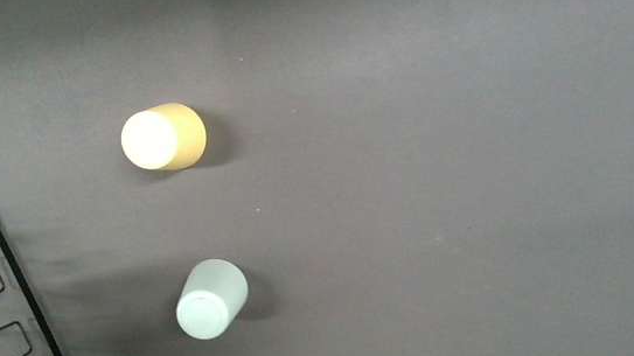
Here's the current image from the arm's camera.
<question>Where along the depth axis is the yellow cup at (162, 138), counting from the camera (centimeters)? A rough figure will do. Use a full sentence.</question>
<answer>In camera coordinates, the yellow cup at (162, 138) has a depth of 44 cm.</answer>
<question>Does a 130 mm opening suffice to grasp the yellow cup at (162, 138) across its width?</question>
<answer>yes</answer>
